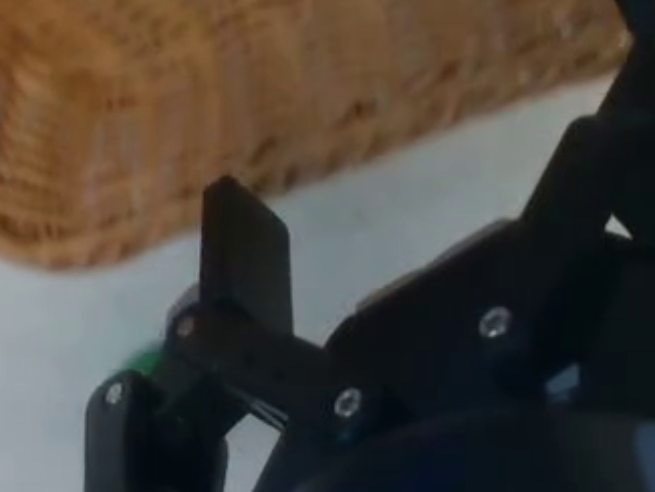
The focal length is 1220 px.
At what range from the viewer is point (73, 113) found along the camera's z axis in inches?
14.49

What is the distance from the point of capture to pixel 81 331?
1.508 ft

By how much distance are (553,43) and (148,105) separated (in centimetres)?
12.4

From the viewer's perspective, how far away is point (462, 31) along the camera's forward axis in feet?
1.032

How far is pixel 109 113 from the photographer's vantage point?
367mm

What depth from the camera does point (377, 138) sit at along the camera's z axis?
1.023ft

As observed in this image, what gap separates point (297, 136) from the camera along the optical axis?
0.321 m

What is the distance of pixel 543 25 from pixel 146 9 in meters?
0.115

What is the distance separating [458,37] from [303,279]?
14.0 cm

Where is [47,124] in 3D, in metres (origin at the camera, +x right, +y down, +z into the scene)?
(-0.084, -0.037, 0.365)

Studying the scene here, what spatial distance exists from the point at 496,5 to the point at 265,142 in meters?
0.070

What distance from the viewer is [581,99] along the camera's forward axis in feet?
1.220

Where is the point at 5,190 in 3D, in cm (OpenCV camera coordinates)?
(-9.4, -1.6, 35.3)

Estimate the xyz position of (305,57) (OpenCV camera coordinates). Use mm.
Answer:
(-6, -51, 334)

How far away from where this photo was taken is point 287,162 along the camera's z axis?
0.320 metres

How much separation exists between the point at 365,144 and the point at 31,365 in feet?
0.713

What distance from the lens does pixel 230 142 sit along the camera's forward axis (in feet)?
1.101

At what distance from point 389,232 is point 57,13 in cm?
13.2
